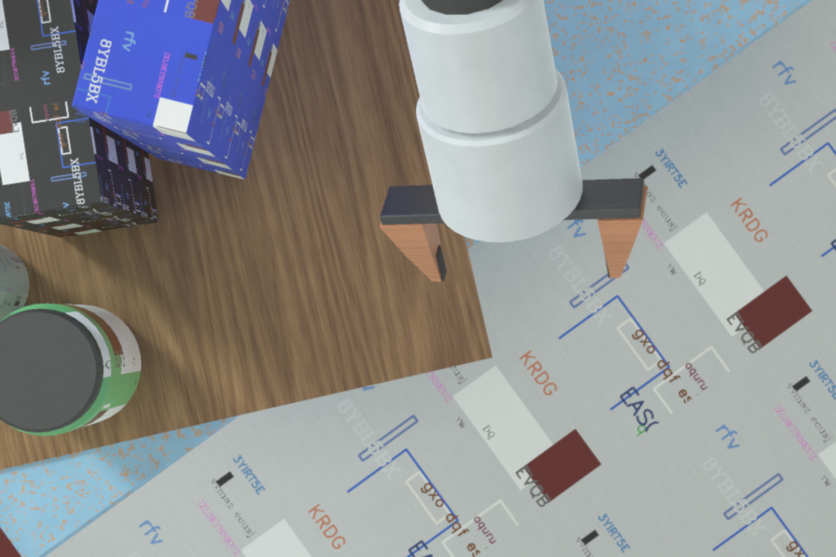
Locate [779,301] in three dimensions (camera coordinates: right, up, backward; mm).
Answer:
(397, -25, -2051)

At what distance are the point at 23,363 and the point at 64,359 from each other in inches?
0.89

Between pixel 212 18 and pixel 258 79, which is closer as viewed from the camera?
pixel 212 18

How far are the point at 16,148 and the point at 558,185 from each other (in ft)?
0.952

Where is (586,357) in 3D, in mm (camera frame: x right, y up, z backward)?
(185, -86, -2050)

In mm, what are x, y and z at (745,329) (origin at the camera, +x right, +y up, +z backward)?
(359, -56, -2050)

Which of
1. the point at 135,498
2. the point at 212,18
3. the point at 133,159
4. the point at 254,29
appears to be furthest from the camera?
the point at 135,498

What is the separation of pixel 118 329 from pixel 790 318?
3.616ft

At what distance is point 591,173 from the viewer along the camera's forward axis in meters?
2.054

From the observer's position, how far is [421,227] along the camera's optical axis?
905mm

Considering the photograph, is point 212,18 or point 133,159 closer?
point 212,18

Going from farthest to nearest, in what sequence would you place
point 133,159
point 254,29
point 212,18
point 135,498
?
point 135,498 > point 133,159 > point 254,29 > point 212,18

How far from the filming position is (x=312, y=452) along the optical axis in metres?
2.049

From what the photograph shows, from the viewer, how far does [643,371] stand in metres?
2.050

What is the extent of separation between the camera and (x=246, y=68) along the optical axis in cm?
103.4

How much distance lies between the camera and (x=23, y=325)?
40.41 inches

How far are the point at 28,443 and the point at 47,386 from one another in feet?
0.488

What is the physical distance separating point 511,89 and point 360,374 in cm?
37.8

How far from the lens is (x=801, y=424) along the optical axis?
2048 millimetres

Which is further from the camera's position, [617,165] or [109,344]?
[617,165]

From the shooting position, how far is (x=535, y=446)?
2048 mm

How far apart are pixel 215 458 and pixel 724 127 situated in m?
0.666

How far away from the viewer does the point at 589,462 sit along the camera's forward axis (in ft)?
6.718
